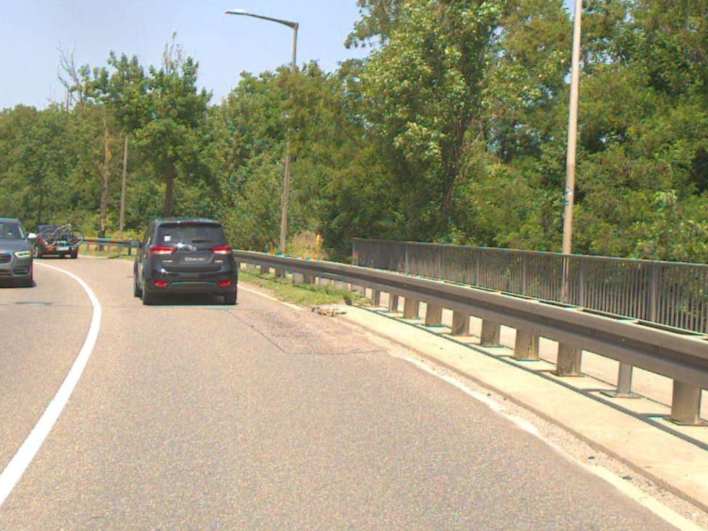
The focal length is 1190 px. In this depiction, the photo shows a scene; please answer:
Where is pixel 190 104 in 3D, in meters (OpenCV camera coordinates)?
(-6.62, -6.19, 47.66)

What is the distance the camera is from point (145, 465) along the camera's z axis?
24.1 ft

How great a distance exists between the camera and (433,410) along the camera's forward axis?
9.75 meters

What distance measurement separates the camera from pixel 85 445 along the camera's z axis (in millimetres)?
7860

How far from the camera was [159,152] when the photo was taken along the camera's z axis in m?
47.8

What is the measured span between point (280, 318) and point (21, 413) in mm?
10001

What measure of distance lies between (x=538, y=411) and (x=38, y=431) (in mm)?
3863

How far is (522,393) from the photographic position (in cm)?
1025

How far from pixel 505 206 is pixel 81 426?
27.3 meters

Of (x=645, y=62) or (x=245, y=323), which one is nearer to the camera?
(x=245, y=323)

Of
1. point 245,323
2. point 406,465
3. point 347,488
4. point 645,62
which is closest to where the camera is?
point 347,488

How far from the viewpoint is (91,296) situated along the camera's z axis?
24.4 meters

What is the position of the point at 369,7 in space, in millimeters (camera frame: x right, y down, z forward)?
(476, -7405, 35633)

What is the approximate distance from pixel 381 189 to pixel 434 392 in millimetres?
22599

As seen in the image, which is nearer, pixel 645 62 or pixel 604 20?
pixel 645 62

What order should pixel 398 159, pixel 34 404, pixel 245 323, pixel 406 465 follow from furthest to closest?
pixel 398 159 > pixel 245 323 > pixel 34 404 > pixel 406 465

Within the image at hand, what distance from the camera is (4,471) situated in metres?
7.16

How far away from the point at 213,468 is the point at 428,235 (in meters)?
22.0

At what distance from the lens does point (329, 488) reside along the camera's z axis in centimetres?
687

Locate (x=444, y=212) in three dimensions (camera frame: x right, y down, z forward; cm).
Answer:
(218, -123, 2885)

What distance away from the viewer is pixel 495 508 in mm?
6418

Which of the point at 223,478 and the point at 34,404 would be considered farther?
the point at 34,404

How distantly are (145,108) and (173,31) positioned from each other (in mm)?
3356
